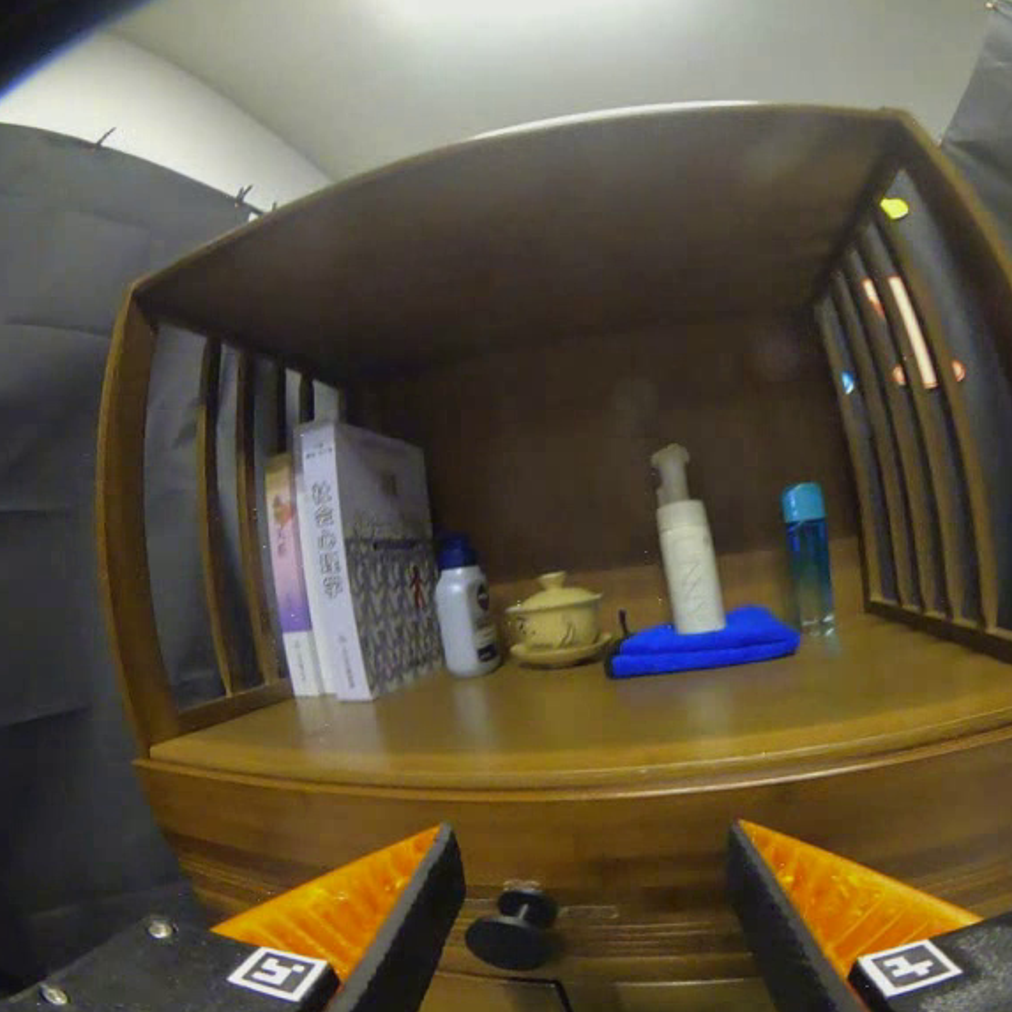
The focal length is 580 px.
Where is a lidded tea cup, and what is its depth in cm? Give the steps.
Position in the image: (555, 619)
Endpoints: (505, 628), (601, 612)
Size in pixels = √((601 - 505)² + (628 - 612)²) = 97 px
Physical size ≈ 8.2 cm
Distance from the camera = focal length · physical size / size in pixels = 580 · 8.2 / 97 = 49.0 cm
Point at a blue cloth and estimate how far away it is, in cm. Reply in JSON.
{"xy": [702, 643], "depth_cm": 40.5}
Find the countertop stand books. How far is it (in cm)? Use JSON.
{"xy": [354, 562], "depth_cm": 41.8}
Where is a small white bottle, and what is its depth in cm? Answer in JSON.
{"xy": [467, 610], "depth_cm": 47.2}
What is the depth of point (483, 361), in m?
0.581
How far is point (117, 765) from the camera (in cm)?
62.8
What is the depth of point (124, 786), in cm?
62.7
